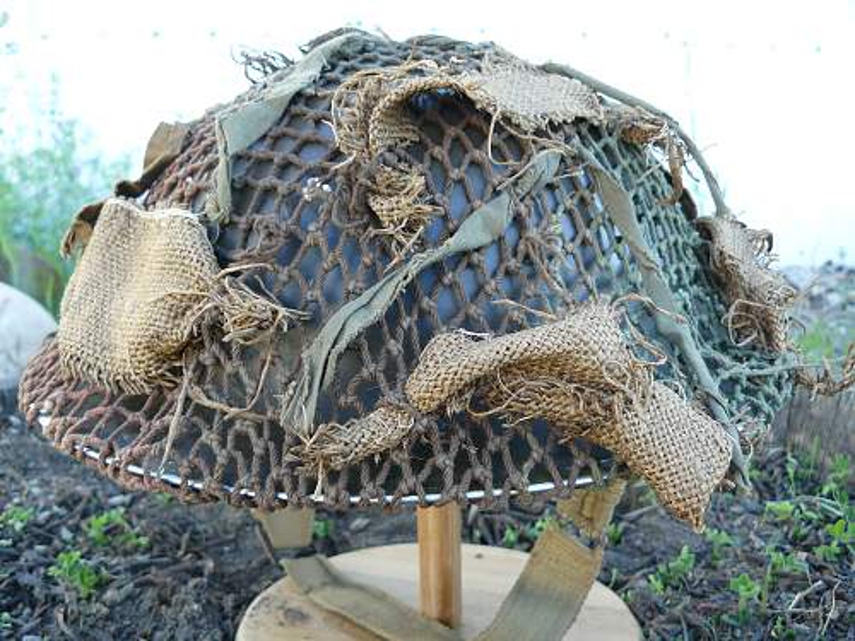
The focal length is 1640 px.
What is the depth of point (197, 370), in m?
0.637
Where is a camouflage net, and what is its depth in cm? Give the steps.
Location: (445, 296)
Opposite edges: (21, 405), (691, 221)
Apparent size = √((691 - 21)² + (405 - 221)²) = 695 px
Actual size ≈ 27.0 cm
Distance = focal length × actual size / apparent size = 1640 × 27.0 / 695 = 63.7 cm
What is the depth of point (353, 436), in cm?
59.9
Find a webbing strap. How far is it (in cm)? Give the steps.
Location: (397, 281)
Opposite edges: (281, 417), (554, 151)
Apparent size = √((554 - 281)² + (417 - 151)²) = 381 px
Actual size ≈ 14.2 cm
Distance = focal length × actual size / apparent size = 1640 × 14.2 / 381 = 61.1 cm
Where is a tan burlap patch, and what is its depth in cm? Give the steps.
Location: (583, 400)
Opposite edges: (436, 339), (727, 458)
Apparent size = √((727 - 436)² + (458 - 339)²) = 314 px
Actual size ≈ 11.5 cm
Distance = focal length × actual size / apparent size = 1640 × 11.5 / 314 = 60.1 cm
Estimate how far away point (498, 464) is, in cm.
60.6
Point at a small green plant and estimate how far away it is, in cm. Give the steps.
Location: (113, 530)
Opposite edges: (86, 522), (147, 541)
Apparent size = √((147 - 86)² + (541 - 522)²) = 64 px
Actual size ≈ 4.1 cm
Distance = focal length × actual size / apparent size = 1640 × 4.1 / 64 = 105.1 cm
